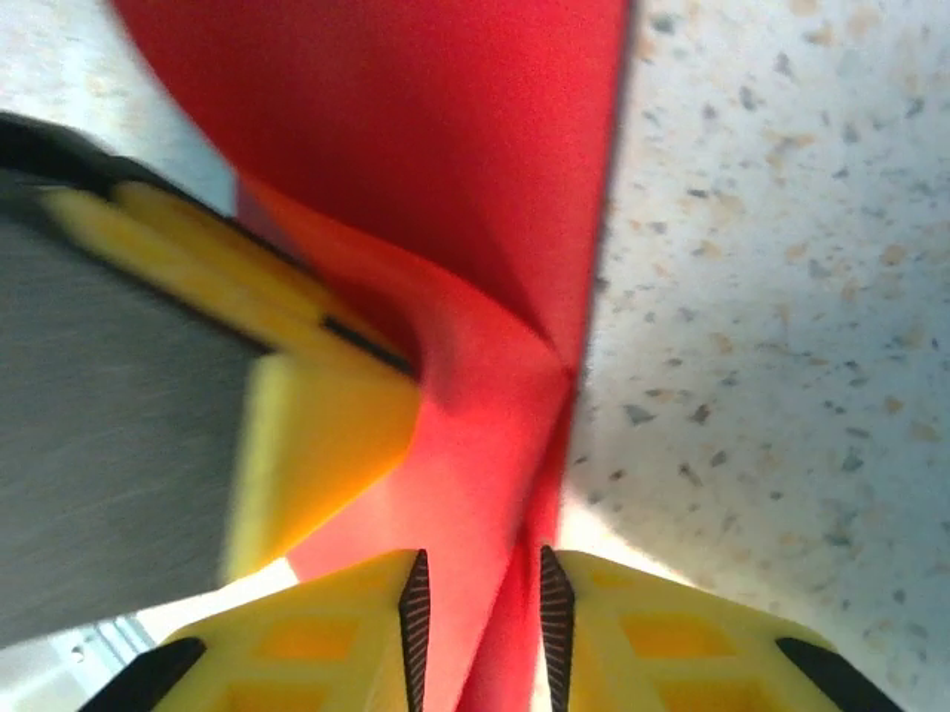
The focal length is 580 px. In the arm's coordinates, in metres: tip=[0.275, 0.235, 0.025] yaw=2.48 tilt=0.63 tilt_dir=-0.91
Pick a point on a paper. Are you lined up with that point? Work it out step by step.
Paper: pixel (490, 491)
Spot straight below the gripper: (541, 524)
Offset right in the image ≈ -0.011 m
Offset up in the image ≈ 0.003 m
Image right, in the arm's axes = (cos(yaw), sin(yaw)) = (cos(2.48), sin(2.48)) = (-0.789, 0.614)
Image up, in the arm's axes = (-sin(yaw), cos(yaw)) = (-0.614, -0.789)
Move = offset right × image right + offset up × image up = -0.011 × (-0.789, 0.614) + 0.003 × (-0.614, -0.789) = (0.007, -0.009) m
New position = tip + move = (0.275, 0.235) + (0.007, -0.009) = (0.282, 0.226) m
Distance to move = √(0.007² + (-0.009)²) = 0.011 m
Lined up (within 0.02 m)? 0.011 < 0.02, so yes
